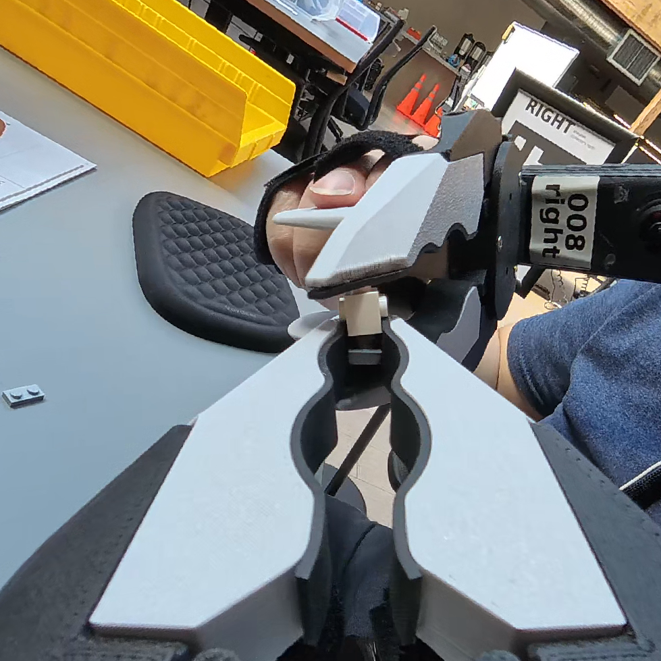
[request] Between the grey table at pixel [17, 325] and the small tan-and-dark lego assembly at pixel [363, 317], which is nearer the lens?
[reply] small tan-and-dark lego assembly
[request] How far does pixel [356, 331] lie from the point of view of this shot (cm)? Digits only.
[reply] 12.8
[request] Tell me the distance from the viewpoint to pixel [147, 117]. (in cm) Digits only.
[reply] 60.2
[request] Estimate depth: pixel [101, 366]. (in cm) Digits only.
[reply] 32.1
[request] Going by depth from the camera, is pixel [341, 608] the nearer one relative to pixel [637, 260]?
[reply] No
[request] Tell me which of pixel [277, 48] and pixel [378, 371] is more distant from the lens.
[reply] pixel [277, 48]
